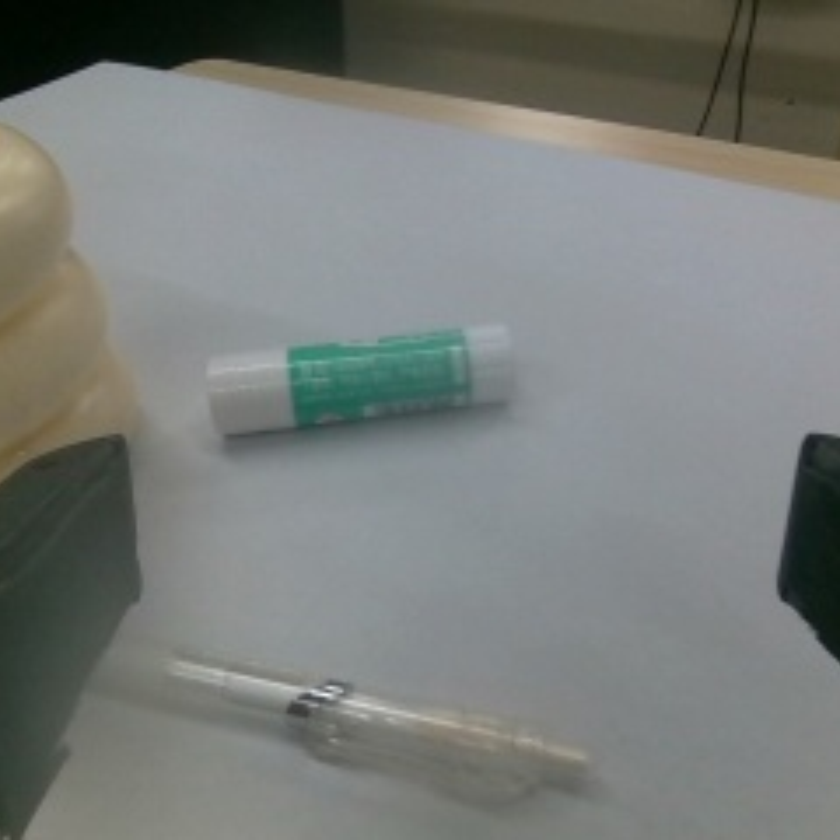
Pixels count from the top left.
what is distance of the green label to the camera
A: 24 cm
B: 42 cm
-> A
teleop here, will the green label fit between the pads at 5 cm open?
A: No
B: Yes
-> B
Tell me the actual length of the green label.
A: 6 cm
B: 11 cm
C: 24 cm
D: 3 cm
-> A
